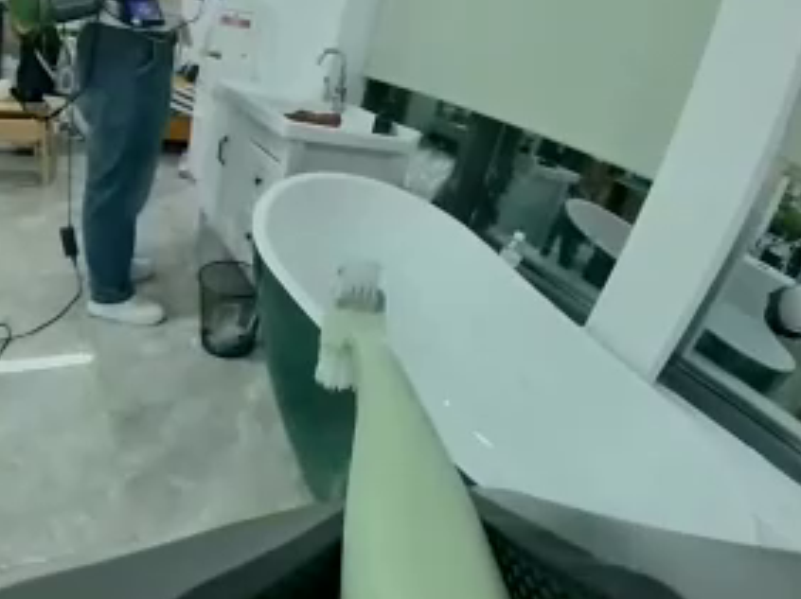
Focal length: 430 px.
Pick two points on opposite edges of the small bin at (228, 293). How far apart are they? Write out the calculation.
True size ~ 31.7 cm
Opposite edges: (228, 262), (228, 356)
Size in the image = 356 - 262 = 94 px
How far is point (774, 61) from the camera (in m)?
0.691
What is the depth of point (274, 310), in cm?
80.5
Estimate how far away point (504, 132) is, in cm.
162.5
